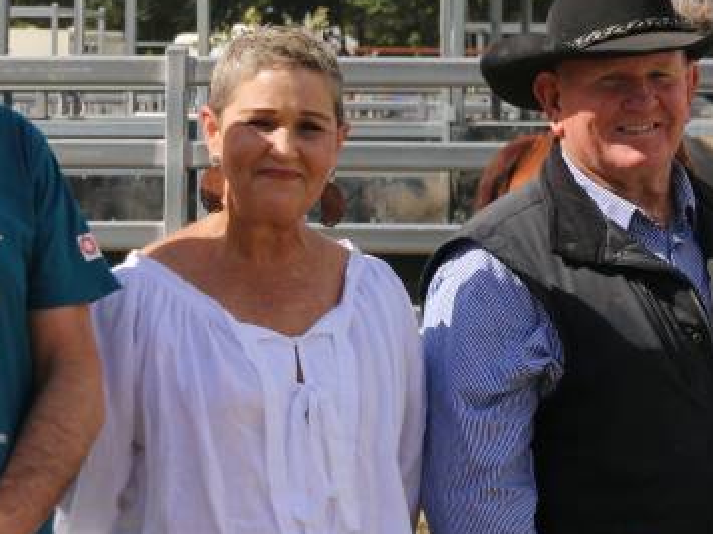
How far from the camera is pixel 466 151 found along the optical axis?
27.8 ft

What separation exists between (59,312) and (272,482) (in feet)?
1.26

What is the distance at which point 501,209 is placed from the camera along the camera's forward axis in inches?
142

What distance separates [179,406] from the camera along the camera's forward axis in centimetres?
322

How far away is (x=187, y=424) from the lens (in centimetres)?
322

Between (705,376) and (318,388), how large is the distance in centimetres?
65

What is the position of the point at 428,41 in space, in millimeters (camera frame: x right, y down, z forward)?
(956, -3017, 29146)

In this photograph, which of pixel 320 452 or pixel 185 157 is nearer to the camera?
pixel 320 452

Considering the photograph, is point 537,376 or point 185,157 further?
point 185,157

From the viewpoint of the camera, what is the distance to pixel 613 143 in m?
3.56

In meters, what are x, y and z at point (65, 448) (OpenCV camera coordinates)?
(-0.39, 0.25, 3.07)

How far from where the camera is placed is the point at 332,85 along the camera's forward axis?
3394mm

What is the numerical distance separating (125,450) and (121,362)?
13cm

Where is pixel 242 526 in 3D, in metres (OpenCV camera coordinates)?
(-0.16, 0.37, 3.18)

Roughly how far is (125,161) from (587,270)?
16.1 feet

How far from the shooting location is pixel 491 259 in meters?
3.50

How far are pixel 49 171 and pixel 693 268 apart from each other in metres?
1.06

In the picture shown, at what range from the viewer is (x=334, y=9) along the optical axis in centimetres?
2658

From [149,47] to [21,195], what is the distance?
19.5 m

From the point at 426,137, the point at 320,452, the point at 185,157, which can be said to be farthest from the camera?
the point at 426,137

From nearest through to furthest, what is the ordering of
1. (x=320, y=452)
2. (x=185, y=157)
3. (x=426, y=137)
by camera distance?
(x=320, y=452) → (x=185, y=157) → (x=426, y=137)

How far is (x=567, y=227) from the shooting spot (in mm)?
3497
